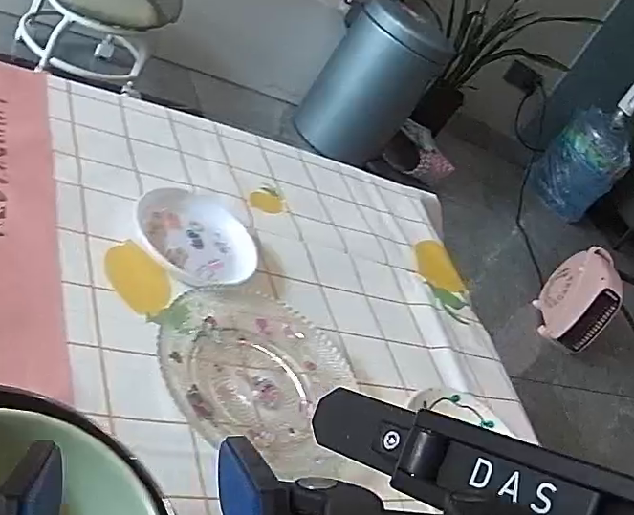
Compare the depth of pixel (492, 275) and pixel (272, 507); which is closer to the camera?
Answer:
pixel (272, 507)
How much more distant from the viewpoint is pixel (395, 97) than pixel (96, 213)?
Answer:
about 3.9 feet
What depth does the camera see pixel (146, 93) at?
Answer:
about 4.9 feet
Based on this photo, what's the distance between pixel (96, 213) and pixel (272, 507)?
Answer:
about 1.3 feet
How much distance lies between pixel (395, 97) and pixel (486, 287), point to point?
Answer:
about 1.7 feet
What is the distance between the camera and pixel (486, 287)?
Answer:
about 5.7 feet
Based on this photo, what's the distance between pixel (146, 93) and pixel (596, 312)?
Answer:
about 3.8 feet
